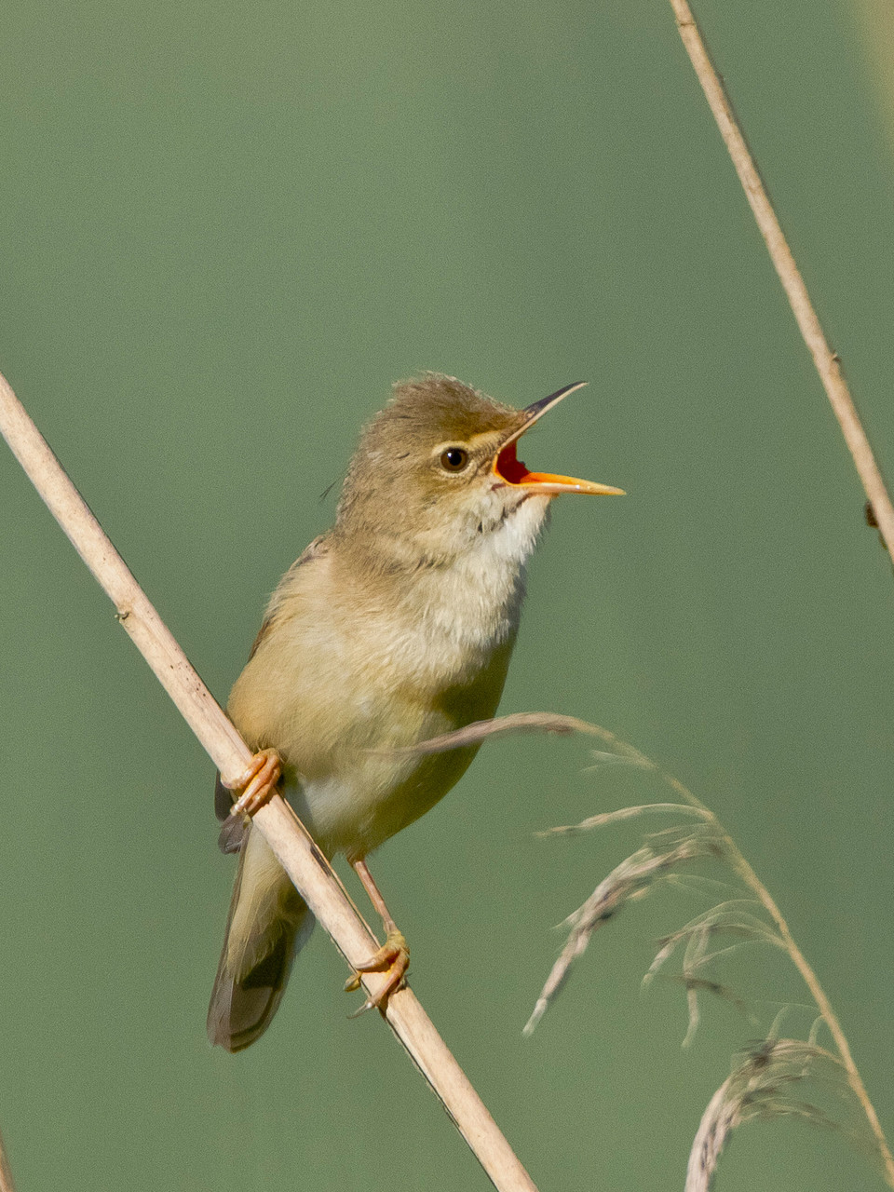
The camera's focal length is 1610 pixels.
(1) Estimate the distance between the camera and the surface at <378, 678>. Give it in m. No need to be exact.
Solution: 0.27
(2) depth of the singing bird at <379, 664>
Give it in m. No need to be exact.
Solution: 0.27
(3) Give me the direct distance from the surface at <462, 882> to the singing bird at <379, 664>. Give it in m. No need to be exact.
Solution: 0.06
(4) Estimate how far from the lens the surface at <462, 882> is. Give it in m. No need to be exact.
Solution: 0.30
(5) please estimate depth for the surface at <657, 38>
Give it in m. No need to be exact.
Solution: 0.34
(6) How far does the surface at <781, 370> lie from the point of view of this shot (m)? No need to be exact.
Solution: 0.32
